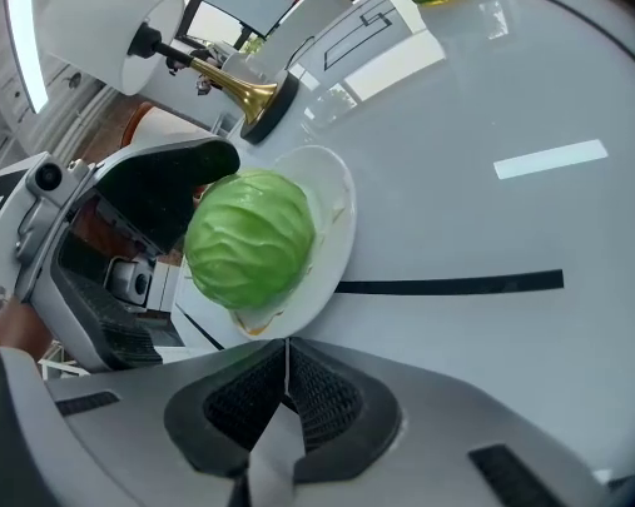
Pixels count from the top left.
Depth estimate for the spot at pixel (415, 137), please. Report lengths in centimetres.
I'd estimate 8.6 centimetres.
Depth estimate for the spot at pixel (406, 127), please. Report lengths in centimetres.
I'd estimate 9.0 centimetres.
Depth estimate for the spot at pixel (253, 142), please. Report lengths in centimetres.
I'd estimate 25.6 centimetres.
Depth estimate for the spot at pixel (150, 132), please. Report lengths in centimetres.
I'd estimate 22.9 centimetres.
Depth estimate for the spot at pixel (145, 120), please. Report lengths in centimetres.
I'd estimate 21.5 centimetres.
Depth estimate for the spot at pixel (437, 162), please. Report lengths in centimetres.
I'd estimate 7.7 centimetres.
